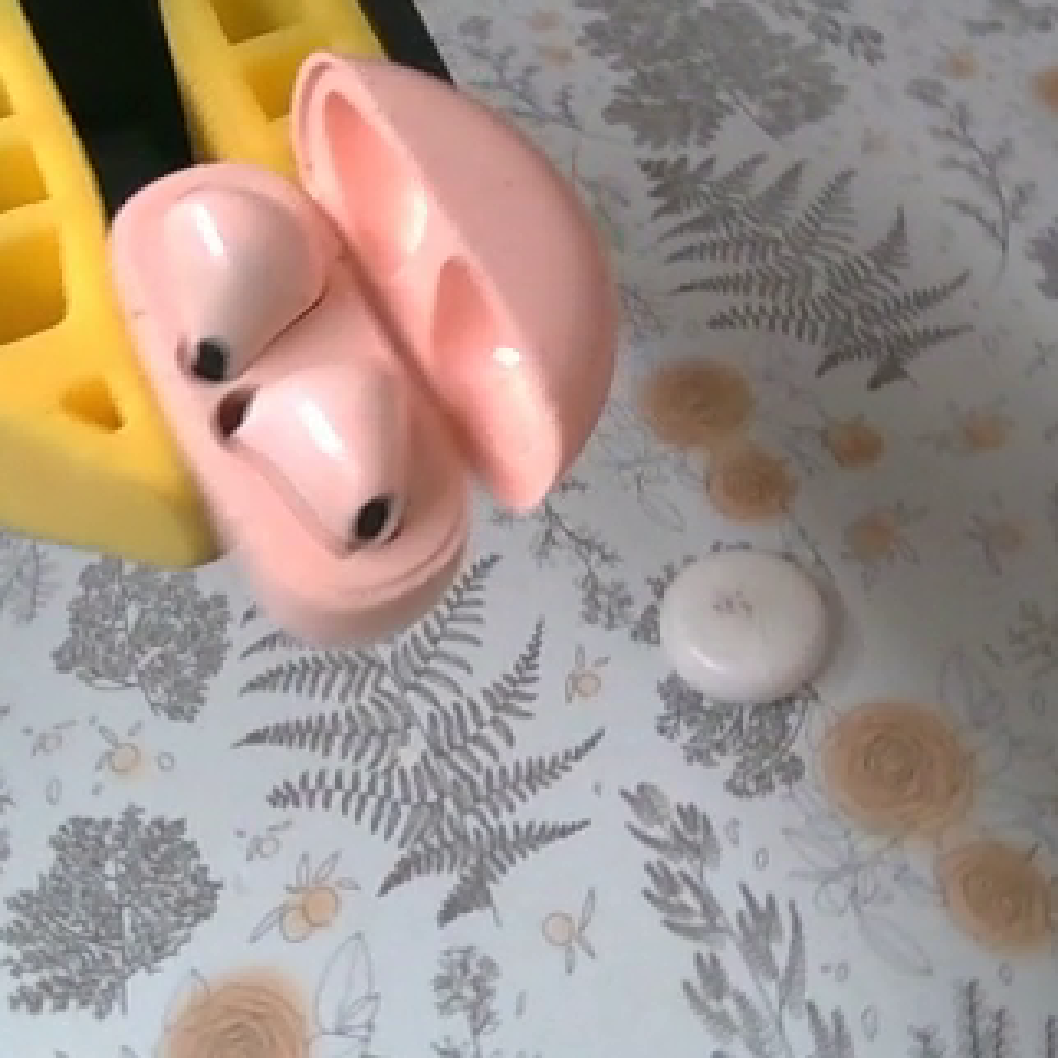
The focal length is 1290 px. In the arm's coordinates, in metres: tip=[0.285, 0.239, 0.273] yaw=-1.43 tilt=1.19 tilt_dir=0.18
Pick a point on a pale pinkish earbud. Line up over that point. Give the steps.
Pale pinkish earbud: at (320, 428)
Going straight down, the gripper lands: below the picture
Error right in the picture ≈ -0.014 m
Error up in the picture ≈ 0.033 m
Picture right, in the arm's axes = (cos(yaw), sin(yaw)) = (cos(-1.43), sin(-1.43)) = (0.140, -0.990)
Picture up, in the arm's axes = (-sin(yaw), cos(yaw)) = (0.990, 0.140)
Move = error right * picture right + error up * picture up = -0.014 * (0.140, -0.990) + 0.033 * (0.990, 0.140) = (0.031, 0.018) m
New position = tip + move = (0.285, 0.239) + (0.031, 0.018) = (0.316, 0.257) m
Distance to move = sqrt(0.031^2 + 0.018^2) = 0.036 m
Lined up before the move (within 0.02 m)? 0.036 >= 0.02, so no
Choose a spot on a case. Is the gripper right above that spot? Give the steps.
Case: at (468, 264)
Going straight down, the gripper lands: below the picture
Error right in the picture ≈ -0.001 m
Error up in the picture ≈ 0.043 m
Picture right, in the arm's axes = (cos(yaw), sin(yaw)) = (cos(-1.43), sin(-1.43)) = (0.140, -0.990)
Picture up, in the arm's axes = (-sin(yaw), cos(yaw)) = (0.990, 0.140)
Move = error right * picture right + error up * picture up = -0.001 * (0.140, -0.990) + 0.043 * (0.990, 0.140) = (0.042, 0.007) m
New position = tip + move = (0.285, 0.239) + (0.042, 0.007) = (0.327, 0.246) m
Distance to move = sqrt(0.042^2 + 0.007^2) = 0.043 m
Lined up (within 0.02 m)? 0.043 >= 0.02, so no
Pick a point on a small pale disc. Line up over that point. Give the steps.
Small pale disc: at (744, 616)
Going straight down, the gripper lands: below the picture
Error right in the picture ≈ 0.048 m
Error up in the picture ≈ 0.169 m
Picture right, in the arm's axes = (cos(yaw), sin(yaw)) = (cos(-1.43), sin(-1.43)) = (0.140, -0.990)
Picture up, in the arm's axes = (-sin(yaw), cos(yaw)) = (0.990, 0.140)
Move = error right * picture right + error up * picture up = 0.048 * (0.140, -0.990) + 0.169 * (0.990, 0.140) = (0.174, -0.024) m
New position = tip + move = (0.285, 0.239) + (0.174, -0.024) = (0.459, 0.215) m
Distance to move = sqrt(0.174^2 + (-0.024)^2) = 0.176 m
Lined up before the move (within 0.02 m)? 0.176 >= 0.02, so no
